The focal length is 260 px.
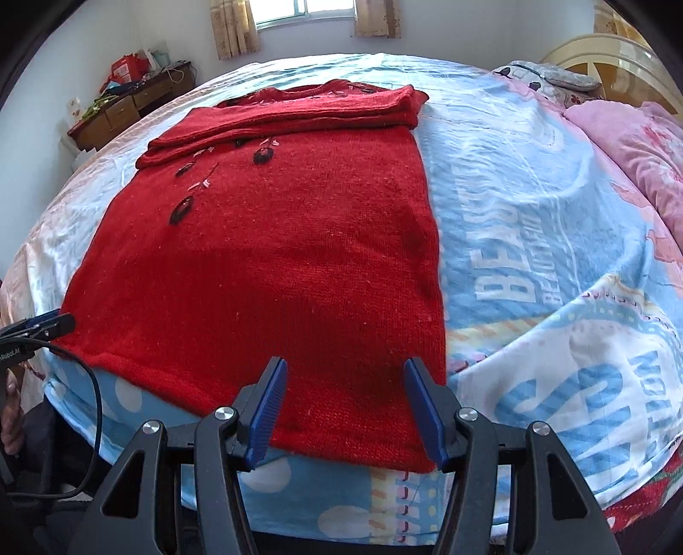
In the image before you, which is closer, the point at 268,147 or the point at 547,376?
the point at 547,376

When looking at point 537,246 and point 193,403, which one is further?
point 537,246

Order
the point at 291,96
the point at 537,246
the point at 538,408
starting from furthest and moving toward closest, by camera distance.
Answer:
1. the point at 291,96
2. the point at 537,246
3. the point at 538,408

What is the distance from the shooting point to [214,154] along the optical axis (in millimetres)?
228

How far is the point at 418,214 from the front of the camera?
154 mm

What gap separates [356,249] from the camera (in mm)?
152

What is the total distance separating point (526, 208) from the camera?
165 millimetres

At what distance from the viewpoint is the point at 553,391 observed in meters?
0.110

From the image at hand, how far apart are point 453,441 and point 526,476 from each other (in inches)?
1.10

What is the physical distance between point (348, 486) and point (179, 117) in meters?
0.741

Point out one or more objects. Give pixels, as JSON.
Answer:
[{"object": "black cable", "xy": [98, 410]}]

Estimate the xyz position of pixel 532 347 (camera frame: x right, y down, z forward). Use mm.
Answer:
(106, 30, 117)

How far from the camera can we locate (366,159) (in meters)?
0.194

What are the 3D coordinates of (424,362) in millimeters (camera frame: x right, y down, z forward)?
(39, 33, 120)

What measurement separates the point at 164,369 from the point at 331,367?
0.349 feet

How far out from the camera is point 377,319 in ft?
0.435

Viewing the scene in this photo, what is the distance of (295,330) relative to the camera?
0.134m

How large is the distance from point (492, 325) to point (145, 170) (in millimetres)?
405
